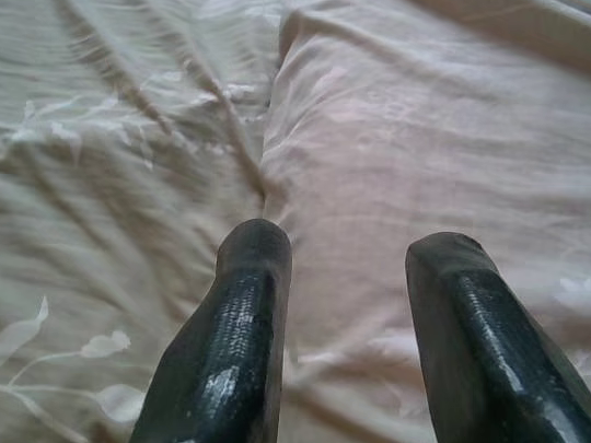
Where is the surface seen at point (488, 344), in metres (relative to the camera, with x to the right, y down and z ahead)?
(0.027, 0.017, 0.060)

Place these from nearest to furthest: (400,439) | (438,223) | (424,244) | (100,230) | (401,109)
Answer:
(424,244) < (400,439) < (438,223) < (401,109) < (100,230)

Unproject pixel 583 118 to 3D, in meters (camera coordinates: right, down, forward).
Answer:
(0.200, -0.071, 0.291)

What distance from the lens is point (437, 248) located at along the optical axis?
8.9 cm

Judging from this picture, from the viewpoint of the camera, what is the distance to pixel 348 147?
283mm

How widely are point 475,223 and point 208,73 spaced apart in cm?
29.0

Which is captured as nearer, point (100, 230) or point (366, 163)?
point (366, 163)

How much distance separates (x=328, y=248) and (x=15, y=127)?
296 mm

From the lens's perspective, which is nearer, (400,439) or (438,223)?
(400,439)

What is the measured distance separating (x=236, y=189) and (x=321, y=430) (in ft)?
0.71

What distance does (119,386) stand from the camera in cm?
28.9

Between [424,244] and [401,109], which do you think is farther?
[401,109]

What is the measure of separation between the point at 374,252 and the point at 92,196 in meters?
0.23

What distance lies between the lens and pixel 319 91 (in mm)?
325

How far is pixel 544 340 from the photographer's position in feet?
0.20

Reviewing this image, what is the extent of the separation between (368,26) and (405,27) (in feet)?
0.10

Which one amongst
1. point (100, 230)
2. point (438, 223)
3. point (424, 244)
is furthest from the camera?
point (100, 230)

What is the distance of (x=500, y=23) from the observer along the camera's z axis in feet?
1.10

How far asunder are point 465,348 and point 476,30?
1.128 feet

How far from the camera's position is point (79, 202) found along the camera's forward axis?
13.71 inches

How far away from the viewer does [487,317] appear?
63 millimetres

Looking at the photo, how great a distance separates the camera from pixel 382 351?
8.18 inches

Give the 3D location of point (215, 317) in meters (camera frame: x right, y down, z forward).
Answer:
(-0.012, 0.014, 0.065)
